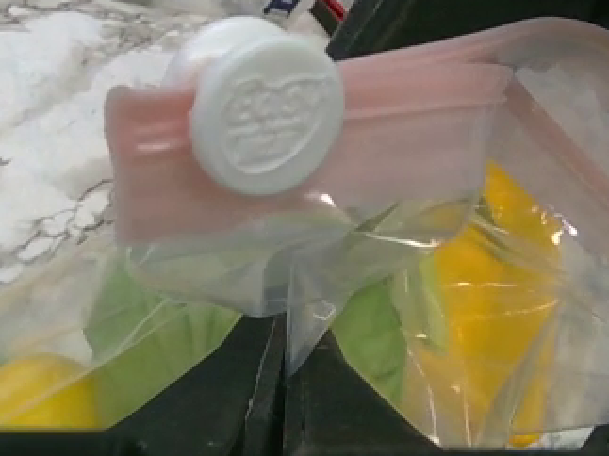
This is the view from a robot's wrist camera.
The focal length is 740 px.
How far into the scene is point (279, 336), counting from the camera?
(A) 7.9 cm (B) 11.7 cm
B
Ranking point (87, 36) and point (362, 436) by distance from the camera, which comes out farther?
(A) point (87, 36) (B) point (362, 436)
A
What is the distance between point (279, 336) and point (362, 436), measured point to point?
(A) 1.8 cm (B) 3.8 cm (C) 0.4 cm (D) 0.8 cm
B
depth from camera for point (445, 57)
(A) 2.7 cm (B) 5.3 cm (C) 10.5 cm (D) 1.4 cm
C
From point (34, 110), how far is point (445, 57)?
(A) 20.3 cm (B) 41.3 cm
B
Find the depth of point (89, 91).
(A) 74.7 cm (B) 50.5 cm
B
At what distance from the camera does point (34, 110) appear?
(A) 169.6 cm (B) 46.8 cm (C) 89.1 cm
B
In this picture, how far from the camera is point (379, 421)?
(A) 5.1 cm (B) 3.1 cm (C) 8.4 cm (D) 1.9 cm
C
